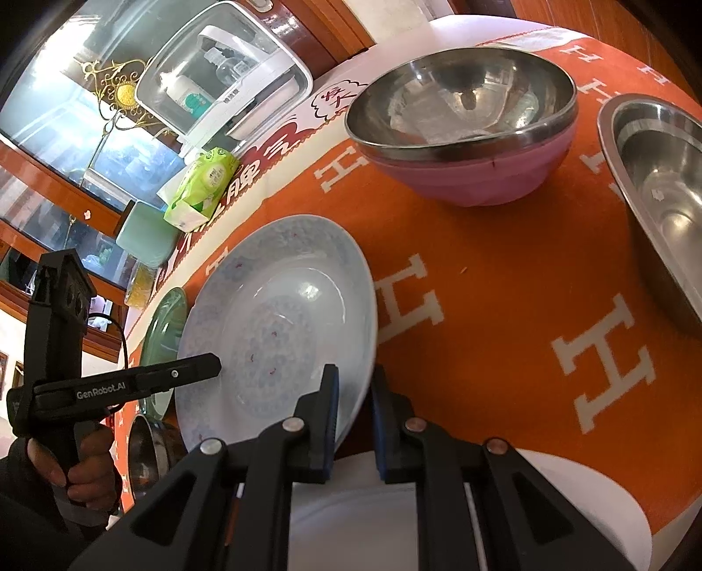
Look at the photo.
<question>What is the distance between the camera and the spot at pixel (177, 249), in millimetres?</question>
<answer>That's 419 millimetres.</answer>
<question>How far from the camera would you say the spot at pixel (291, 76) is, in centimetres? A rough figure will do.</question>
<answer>33 centimetres from the camera.</answer>
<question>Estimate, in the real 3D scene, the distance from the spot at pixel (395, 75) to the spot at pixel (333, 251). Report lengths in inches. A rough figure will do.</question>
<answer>About 5 inches.</answer>
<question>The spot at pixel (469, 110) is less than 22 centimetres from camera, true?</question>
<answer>yes</answer>
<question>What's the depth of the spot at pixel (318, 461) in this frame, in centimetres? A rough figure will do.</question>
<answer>The depth is 7 centimetres.</answer>
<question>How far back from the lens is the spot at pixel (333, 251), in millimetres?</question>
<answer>Depth: 153 millimetres.</answer>
